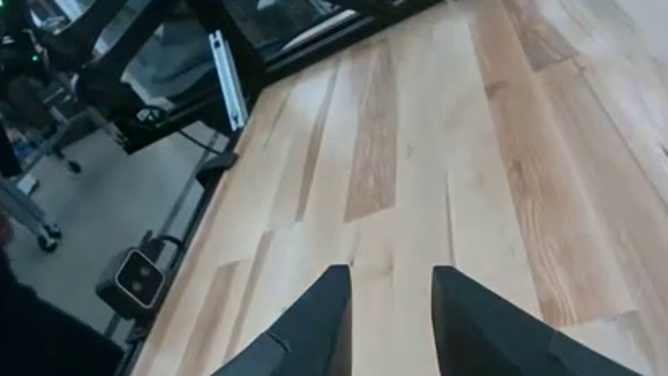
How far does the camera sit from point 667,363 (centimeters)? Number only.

22.0

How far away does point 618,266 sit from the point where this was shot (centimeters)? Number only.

26.8

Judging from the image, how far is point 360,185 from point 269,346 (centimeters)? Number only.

38.6

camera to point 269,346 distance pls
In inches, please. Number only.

2.8

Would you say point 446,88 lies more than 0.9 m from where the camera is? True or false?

false

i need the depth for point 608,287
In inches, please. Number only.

10.3

